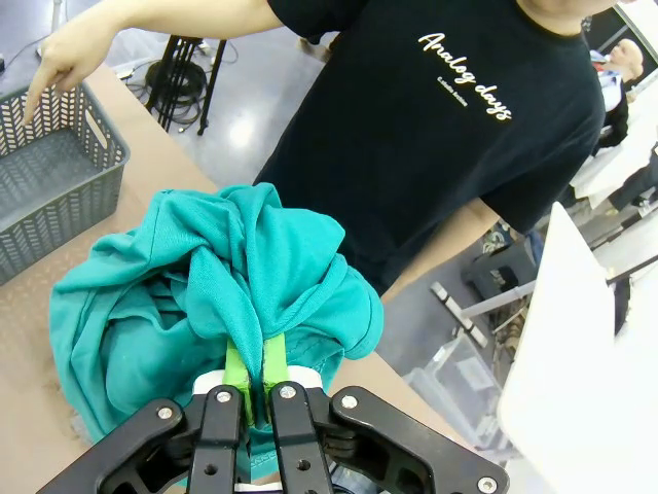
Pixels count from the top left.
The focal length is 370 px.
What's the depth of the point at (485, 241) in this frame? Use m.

2.602 metres

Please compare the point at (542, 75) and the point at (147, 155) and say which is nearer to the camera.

The point at (542, 75)

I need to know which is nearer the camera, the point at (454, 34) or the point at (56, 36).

The point at (56, 36)

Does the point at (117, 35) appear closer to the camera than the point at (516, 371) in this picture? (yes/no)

No

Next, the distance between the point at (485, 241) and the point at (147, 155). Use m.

2.507 metres

